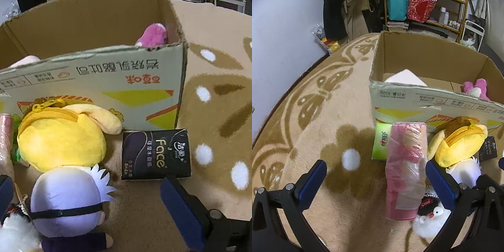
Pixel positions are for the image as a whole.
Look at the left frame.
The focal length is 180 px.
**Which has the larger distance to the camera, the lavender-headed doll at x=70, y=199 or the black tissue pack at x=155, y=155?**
Probably the black tissue pack.

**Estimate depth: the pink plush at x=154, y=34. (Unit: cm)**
The depth is 18.6 cm.

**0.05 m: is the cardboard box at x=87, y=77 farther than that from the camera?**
Yes.

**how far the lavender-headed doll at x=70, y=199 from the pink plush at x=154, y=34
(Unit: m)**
I get 0.188 m.

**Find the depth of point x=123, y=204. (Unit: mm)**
It's 161 mm away.

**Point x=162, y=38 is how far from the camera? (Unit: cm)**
It's about 18.6 cm away.

